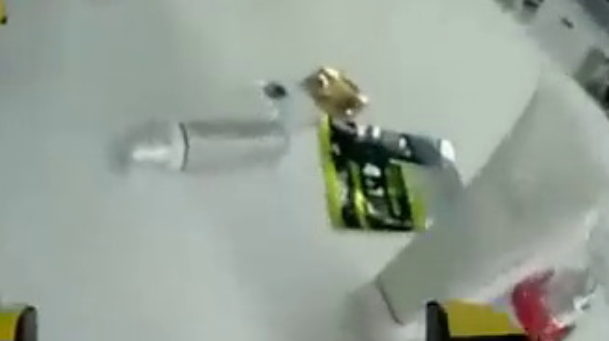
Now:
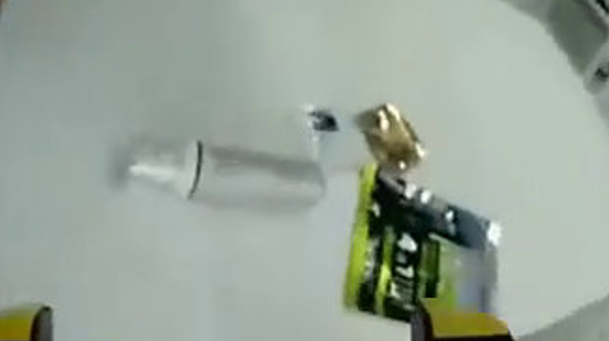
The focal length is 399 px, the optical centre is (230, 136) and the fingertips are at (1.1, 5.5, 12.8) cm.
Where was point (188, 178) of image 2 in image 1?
[179, 154]
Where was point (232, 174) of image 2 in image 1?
[213, 144]
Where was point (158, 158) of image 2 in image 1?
[151, 142]
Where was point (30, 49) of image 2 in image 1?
[18, 79]
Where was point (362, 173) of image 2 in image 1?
[317, 124]
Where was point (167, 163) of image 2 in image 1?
[159, 145]
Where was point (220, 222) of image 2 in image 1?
[211, 183]
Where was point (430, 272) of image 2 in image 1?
[397, 189]
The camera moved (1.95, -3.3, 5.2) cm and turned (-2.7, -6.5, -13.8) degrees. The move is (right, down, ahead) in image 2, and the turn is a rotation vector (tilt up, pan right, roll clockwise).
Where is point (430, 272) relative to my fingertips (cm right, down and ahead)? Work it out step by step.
In image 1: (397, 189)
Lens distortion: too large to triangulate
Depth ~ 26.1 cm
Right of the camera ~ 15.1 cm
Down from the camera ~ 10.3 cm
From the fingertips = (right, down, depth) - fingertips = (15.1, 10.3, 26.1) - (1.1, 5.5, 12.8) = (14.0, 4.8, 13.3) cm
Between the fingers? no
